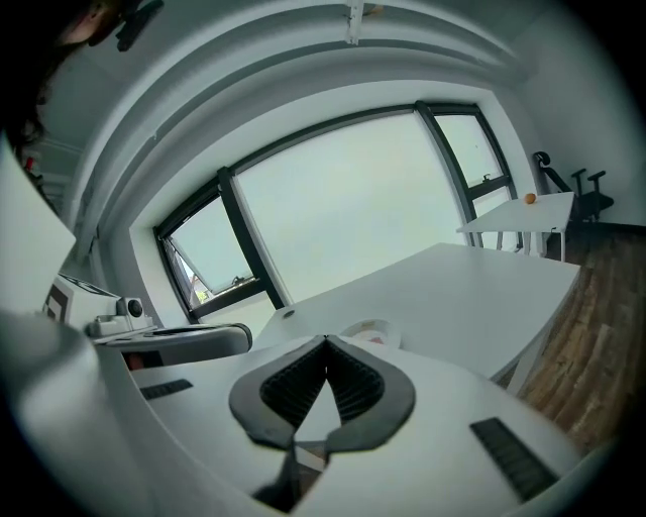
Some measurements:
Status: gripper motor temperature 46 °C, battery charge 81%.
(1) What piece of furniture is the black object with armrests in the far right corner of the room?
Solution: Chair
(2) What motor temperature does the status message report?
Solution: The gripper motor temperature is reported as 46 °C.
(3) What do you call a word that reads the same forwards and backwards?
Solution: A palindrome
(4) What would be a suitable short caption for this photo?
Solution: Gripper facing white tables by windows
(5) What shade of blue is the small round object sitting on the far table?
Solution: Orange
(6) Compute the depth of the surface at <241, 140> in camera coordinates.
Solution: The estimated depth of the surface at <241, 140> from the camera is 713 millimeters.
